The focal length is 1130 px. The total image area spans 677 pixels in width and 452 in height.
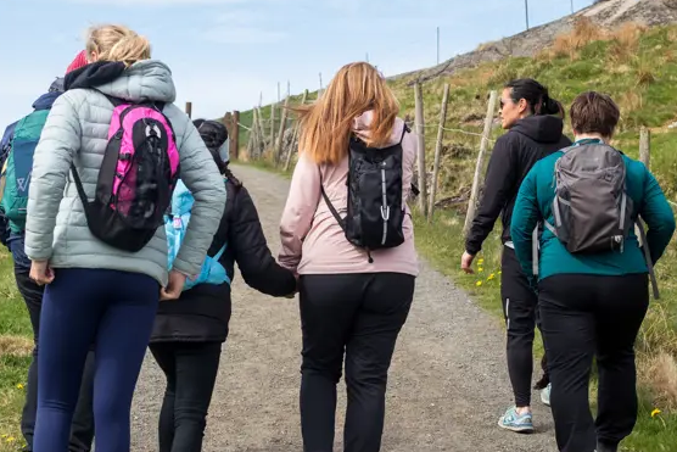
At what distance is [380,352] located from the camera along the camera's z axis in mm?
5253

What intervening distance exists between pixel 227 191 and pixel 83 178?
924 millimetres

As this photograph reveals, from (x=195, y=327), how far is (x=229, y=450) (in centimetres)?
190

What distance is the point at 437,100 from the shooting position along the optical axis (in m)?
28.9

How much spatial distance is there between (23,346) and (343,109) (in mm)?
5819

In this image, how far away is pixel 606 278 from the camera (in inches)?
217

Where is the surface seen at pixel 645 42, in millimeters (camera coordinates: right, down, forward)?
(7641, -4578, 28269)

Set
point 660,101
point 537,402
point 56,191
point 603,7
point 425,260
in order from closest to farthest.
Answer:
point 56,191 → point 537,402 → point 425,260 → point 660,101 → point 603,7

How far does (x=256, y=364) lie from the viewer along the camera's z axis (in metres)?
9.13

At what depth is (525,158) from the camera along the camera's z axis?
21.3ft

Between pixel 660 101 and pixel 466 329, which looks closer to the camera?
pixel 466 329

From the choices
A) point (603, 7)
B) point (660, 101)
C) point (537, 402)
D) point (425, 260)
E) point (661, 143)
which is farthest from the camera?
point (603, 7)

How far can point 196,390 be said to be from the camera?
507 cm

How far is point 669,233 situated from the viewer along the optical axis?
5.67m

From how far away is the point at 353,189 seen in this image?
5.12m

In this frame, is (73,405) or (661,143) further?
(661,143)

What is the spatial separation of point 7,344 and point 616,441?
19.3 ft

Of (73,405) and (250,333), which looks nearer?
(73,405)

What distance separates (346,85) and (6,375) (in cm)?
525

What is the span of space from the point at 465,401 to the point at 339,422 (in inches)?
40.8

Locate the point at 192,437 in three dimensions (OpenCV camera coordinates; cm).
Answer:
(-65, 94, 504)

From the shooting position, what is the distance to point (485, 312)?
10.8 m

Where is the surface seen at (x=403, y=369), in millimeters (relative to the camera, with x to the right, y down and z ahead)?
(500, 1107, 8794)
